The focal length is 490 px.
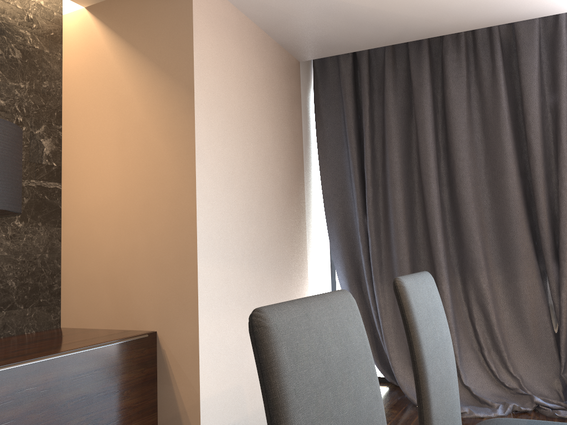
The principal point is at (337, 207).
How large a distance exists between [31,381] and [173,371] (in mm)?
651

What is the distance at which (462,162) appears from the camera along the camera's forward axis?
3.48 metres

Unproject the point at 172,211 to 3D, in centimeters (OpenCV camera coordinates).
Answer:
(-82, 2, 243)

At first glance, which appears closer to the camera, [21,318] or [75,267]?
[21,318]

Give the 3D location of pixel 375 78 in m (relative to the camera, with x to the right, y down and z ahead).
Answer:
(0.30, -1.01, 3.83)

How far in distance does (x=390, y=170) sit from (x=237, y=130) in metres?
1.28

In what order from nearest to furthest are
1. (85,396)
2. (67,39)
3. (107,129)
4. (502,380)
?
(85,396)
(107,129)
(67,39)
(502,380)

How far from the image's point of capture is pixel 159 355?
2405mm

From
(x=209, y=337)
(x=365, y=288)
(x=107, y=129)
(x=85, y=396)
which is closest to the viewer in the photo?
(x=85, y=396)

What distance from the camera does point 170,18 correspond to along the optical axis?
8.26 feet

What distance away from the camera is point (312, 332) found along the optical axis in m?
0.81

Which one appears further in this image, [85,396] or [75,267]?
[75,267]

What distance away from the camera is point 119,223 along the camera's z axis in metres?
2.58

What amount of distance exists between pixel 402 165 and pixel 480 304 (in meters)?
1.14

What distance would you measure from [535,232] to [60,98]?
3.19 m

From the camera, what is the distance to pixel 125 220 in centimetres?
256

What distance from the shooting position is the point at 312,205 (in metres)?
3.77

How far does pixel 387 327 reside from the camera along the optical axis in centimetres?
348

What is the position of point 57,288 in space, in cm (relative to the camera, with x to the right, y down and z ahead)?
(-156, 45, 271)

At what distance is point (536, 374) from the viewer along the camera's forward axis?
3.29 metres

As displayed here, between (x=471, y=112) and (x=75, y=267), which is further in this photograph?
(x=471, y=112)

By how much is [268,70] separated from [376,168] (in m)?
1.10

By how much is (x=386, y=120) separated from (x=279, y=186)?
1006 mm
